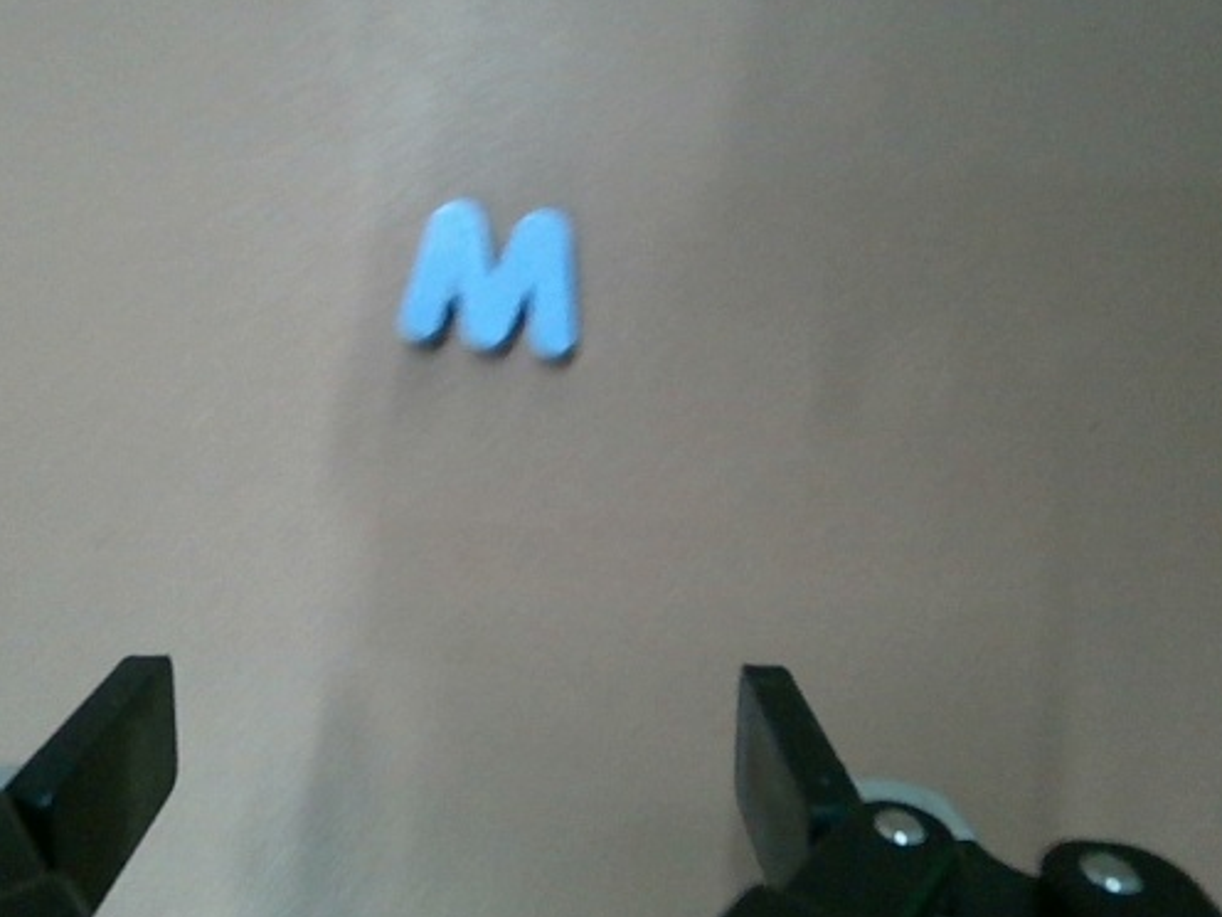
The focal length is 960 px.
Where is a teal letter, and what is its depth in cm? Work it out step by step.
Position in the image: (457, 279)
Edge pixels: (414, 267), (575, 288)
Size in pixels = sqrt((575 - 414)^2 + (288 - 267)^2) = 162 px
Physical size ≈ 3.6 cm
Distance from the camera = focal length * physical size / size in pixels = 960 * 3.6 / 162 = 21.3 cm
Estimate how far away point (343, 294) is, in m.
0.219
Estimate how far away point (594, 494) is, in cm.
21.1
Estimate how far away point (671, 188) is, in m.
0.217
